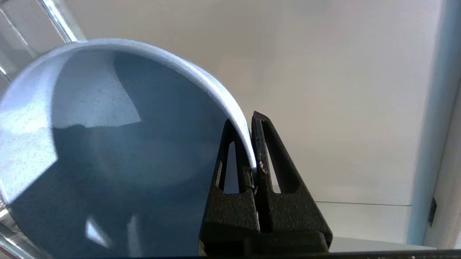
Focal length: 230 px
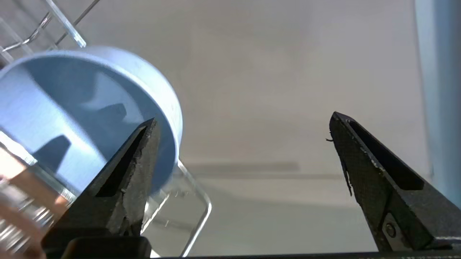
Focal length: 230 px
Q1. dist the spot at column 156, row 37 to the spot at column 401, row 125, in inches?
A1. Taking depth into account, the spot at column 156, row 37 and the spot at column 401, row 125 are 10.3 inches apart.

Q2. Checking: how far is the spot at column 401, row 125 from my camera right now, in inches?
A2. The spot at column 401, row 125 has a depth from the camera of 8.6 inches.

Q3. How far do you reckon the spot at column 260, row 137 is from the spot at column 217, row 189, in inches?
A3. The direct distance between the spot at column 260, row 137 and the spot at column 217, row 189 works out to 8.2 inches.

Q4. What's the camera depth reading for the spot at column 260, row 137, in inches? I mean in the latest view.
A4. Relative to the camera, the spot at column 260, row 137 sits at a depth of 12.4 inches.

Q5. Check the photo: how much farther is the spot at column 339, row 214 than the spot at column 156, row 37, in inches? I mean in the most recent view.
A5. The extra depth of the spot at column 339, row 214 over the spot at column 156, row 37 is 4.7 inches.

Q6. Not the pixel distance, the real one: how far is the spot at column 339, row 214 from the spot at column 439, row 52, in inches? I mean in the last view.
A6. The straight-line distance between the spot at column 339, row 214 and the spot at column 439, row 52 is 11.2 inches.

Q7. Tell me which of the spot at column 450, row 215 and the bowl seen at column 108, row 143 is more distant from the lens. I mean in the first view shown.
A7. Ranking the spot at column 450, row 215 and the bowl seen at column 108, row 143 by depth, the farther comes out as the spot at column 450, row 215.

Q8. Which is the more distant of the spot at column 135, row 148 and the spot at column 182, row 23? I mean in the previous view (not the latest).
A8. Comparing how far the spot at column 135, row 148 and the spot at column 182, row 23 are from the camera, the farther is the spot at column 182, row 23.

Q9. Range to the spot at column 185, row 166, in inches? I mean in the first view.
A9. The z-distance from the camera to the spot at column 185, row 166 is 6.4 inches.

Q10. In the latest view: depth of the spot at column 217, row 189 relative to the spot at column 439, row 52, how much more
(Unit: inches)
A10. The extra depth of the spot at column 217, row 189 over the spot at column 439, row 52 is 12.5 inches.

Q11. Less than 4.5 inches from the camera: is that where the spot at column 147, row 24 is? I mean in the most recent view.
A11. no

